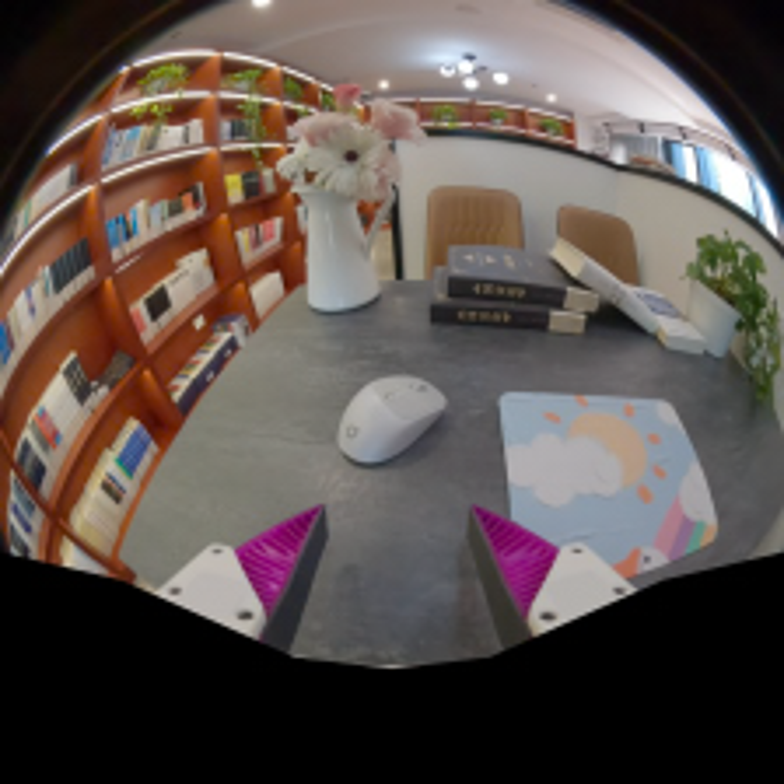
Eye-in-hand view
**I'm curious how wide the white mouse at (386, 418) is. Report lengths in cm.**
6.4 centimeters

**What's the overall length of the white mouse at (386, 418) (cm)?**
9.6 centimeters

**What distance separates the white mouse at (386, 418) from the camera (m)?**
0.251 meters

